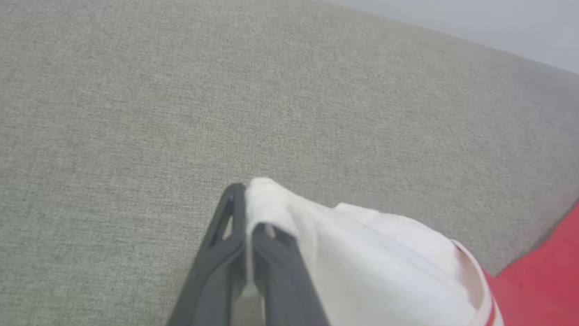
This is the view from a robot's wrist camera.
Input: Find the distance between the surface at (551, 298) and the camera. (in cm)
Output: I'd say 23.0 centimeters.
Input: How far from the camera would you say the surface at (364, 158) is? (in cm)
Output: Estimated at 25.0 centimeters.
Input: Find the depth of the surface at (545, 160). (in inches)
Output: Close to 12.4 inches.
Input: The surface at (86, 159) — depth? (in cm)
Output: Somewhere near 18.7 centimeters.
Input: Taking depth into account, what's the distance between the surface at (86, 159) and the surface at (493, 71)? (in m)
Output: About 0.417 meters apart.
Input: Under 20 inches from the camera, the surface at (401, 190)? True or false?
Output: True.
